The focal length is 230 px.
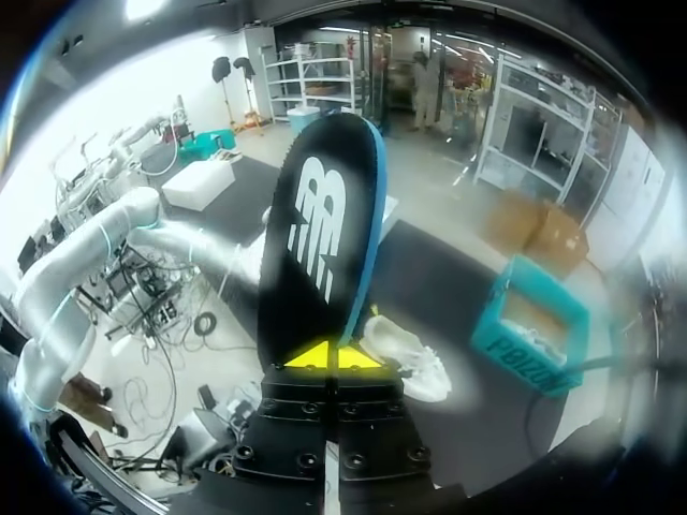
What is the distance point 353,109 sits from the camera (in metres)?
2.978

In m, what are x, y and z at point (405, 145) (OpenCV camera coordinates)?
(1.089, -1.826, 3.164)

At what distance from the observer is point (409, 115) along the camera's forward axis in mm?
4408

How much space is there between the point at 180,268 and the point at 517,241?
301.1cm

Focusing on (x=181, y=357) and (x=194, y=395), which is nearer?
(x=194, y=395)

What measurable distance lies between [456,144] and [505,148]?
1.468 m

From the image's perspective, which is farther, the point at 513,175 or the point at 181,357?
the point at 513,175

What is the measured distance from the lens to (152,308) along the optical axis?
1443 millimetres

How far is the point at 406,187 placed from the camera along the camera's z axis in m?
2.416

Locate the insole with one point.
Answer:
[317, 247]

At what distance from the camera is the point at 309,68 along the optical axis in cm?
302.3

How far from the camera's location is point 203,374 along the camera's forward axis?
118.9 centimetres

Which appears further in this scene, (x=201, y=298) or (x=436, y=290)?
(x=201, y=298)

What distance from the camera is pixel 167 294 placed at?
153.6 cm

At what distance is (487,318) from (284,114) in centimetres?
539.3

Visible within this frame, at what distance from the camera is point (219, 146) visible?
1426mm

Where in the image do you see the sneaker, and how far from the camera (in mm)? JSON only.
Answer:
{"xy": [404, 349], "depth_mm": 498}

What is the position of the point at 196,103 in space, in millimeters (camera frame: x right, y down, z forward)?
(-2538, -2849, 2793)

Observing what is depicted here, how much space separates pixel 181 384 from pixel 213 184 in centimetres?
134.4
